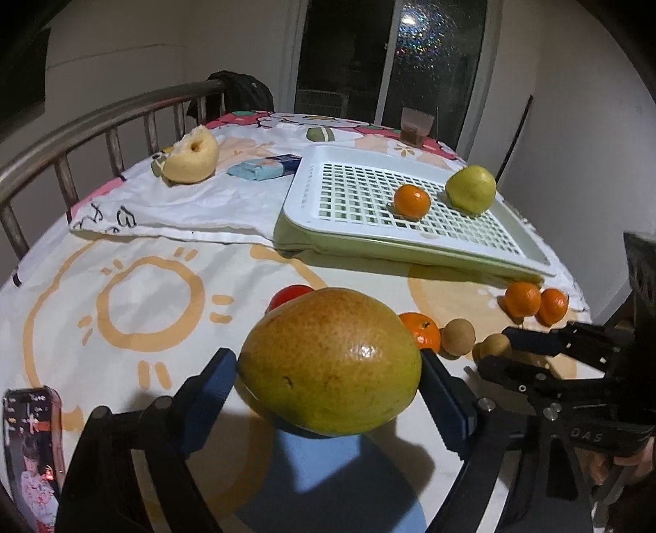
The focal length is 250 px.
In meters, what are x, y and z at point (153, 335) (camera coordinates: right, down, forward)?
(-0.108, 0.034, 0.131)

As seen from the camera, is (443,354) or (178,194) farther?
(178,194)

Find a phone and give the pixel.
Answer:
(32, 450)

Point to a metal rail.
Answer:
[82, 130]

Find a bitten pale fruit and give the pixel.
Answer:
[193, 158]

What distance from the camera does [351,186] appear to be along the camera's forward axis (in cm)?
30.1

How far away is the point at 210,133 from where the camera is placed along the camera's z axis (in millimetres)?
277

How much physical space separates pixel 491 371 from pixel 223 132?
585 mm

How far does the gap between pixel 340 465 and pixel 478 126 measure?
228.5cm

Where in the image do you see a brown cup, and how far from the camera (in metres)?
(415, 128), 0.531 metres

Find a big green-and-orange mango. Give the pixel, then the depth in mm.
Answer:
(328,361), 86 mm

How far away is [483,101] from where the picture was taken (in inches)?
51.85

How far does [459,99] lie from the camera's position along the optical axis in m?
1.431

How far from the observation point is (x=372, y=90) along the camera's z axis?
1590 millimetres

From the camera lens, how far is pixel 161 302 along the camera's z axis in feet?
0.495

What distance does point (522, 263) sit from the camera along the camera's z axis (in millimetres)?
187

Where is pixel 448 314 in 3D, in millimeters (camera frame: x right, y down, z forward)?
(101, 26, 186)

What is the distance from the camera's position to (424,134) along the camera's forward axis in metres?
0.543

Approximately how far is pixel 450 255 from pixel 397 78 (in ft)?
6.808

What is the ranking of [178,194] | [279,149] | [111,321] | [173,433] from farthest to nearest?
[279,149]
[178,194]
[111,321]
[173,433]

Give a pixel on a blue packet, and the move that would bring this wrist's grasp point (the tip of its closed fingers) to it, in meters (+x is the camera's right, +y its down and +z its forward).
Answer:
[267, 165], offset (-0.074, -0.188, 0.171)

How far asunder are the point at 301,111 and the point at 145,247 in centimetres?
218.3

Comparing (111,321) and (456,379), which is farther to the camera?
(111,321)
